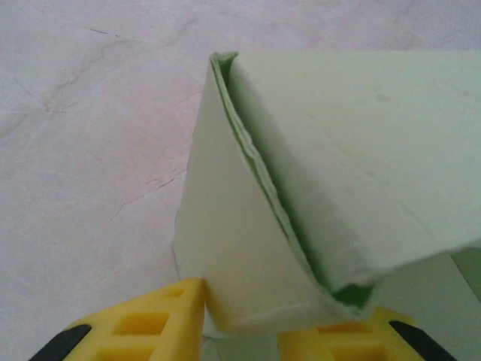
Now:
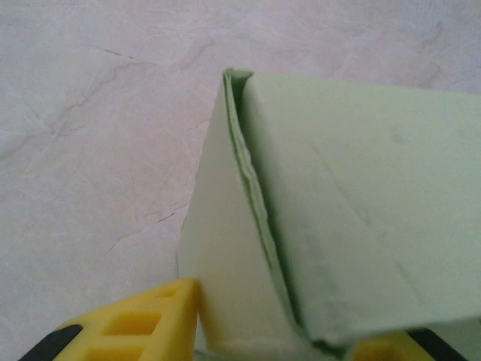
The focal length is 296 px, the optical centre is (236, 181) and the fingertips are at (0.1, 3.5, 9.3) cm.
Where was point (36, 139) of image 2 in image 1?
[32, 117]
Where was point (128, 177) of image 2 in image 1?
[126, 148]
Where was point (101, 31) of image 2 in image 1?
[85, 10]
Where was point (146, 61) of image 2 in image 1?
[133, 38]
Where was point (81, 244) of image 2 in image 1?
[88, 211]
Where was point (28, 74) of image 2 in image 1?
[16, 55]
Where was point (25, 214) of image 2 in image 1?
[31, 187]
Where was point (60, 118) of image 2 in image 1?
[53, 96]
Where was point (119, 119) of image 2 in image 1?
[112, 95]
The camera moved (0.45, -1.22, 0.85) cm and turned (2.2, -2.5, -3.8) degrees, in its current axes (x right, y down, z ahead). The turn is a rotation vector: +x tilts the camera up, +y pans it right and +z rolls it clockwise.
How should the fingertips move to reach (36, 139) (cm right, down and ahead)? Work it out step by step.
Match in image 1: (32, 117)
Lens distortion: small
Without the rotation = (32, 117) rotated by (-2.2, 2.5, 3.8) degrees = (56, 118)
Shift in y = 118 − 139 = -21 px
Pixels from centre = 118 − 181 = -63 px
Depth = (focal length × move down − pixels from centre × move ahead) / shift = (296 × (-1.22) − (-63) × 0.85) / (-21) = (-361.12 − (-53.55)) / (-21) = -307.57 / (-21) = 14.6 cm
Right of the camera ≈ -10.0 cm
Down from the camera ≈ -2.1 cm
Offset = (right, down, depth) − fingertips = (-10.0, -2.1, 14.6) − (0.1, 3.5, 9.3) = (-10.1, -5.6, 5.3) cm
Between the fingers? no
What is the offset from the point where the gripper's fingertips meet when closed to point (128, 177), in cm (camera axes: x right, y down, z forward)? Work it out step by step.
Match in image 1: (126, 148)
Lens distortion: small
Without the rotation = (126, 148) rotated by (-2.2, 2.5, 3.8) degrees = (143, 153)
Shift in y = 153 − 177 = -24 px
Pixels from centre = 153 − 181 = -28 px
Depth = (focal length × move down − pixels from centre × move ahead) / shift = (296 × (-1.22) − (-28) × 0.85) / (-24) = (-361.12 − (-23.8)) / (-24) = -337.32 / (-24) = 14.1 cm
Right of the camera = (x − centre x) × depth / focal length = (128 − 236) × 14.1 / 296 = -5.1 cm
Down from the camera = (y − centre y) × depth / focal length = (177 − 181) × 14.1 / 296 = -0.2 cm
Offset = (right, down, depth) − fingertips = (-5.1, -0.2, 14.1) − (0.1, 3.5, 9.3) = (-5.2, -3.7, 4.8) cm
Between the fingers? no
